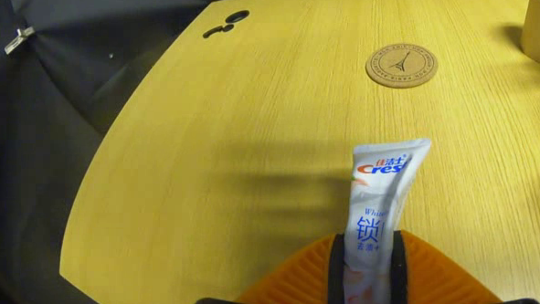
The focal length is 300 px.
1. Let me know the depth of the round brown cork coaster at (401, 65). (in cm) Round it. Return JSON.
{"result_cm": 31}
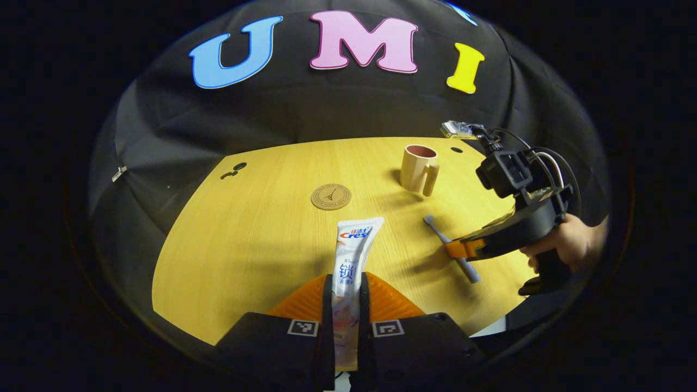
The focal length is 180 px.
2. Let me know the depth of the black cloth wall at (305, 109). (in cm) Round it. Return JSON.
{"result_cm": 50}
